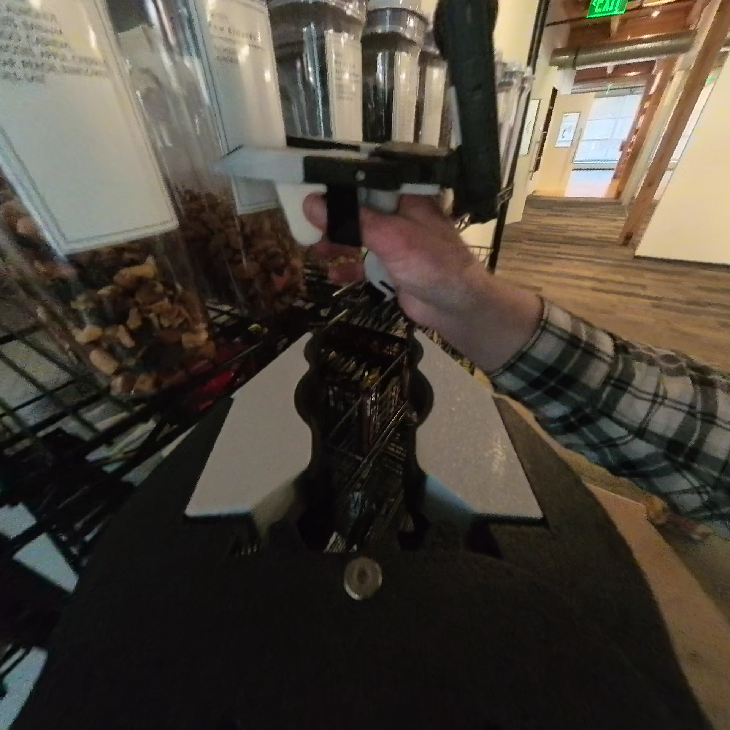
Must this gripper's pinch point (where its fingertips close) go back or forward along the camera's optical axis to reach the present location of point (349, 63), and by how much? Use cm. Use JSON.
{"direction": "forward", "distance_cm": 12.0}

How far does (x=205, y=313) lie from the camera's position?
214 millimetres

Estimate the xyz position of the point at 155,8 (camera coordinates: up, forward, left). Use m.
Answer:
(0.189, 0.163, 0.111)

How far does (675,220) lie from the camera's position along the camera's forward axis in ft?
12.688

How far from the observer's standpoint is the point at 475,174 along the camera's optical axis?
0.663 feet

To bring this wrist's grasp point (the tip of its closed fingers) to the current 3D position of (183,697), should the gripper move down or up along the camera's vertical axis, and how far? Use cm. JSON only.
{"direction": "down", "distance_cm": 5.7}

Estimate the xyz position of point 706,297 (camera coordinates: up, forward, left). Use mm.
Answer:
(723, 3263, -3636)

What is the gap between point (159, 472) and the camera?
0.230ft

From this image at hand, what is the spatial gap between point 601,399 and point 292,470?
0.250m

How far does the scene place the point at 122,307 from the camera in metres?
0.174

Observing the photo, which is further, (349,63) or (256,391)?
(349,63)

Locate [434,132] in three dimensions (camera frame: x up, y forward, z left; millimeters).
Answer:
(346, 456, -104)

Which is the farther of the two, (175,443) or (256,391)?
(175,443)

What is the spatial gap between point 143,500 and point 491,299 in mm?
228

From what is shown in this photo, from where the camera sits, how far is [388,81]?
13.22 inches

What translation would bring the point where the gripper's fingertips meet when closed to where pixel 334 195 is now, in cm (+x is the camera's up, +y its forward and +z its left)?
(9.8, 5.3, 2.1)

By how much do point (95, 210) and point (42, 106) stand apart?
0.036 meters

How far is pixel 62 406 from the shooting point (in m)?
0.218

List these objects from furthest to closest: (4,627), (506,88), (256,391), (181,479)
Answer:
(506,88) > (4,627) > (256,391) > (181,479)

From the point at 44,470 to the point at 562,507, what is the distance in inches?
8.93

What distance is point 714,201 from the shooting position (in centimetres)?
357.9

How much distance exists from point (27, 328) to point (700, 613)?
1952mm

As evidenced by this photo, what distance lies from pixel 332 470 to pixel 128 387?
31.8 centimetres

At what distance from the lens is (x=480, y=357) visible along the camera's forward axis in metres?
0.252

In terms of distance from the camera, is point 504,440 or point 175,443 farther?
point 175,443

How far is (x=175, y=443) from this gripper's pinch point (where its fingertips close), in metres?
0.201

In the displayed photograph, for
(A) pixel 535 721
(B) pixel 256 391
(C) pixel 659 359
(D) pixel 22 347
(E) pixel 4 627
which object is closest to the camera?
(A) pixel 535 721
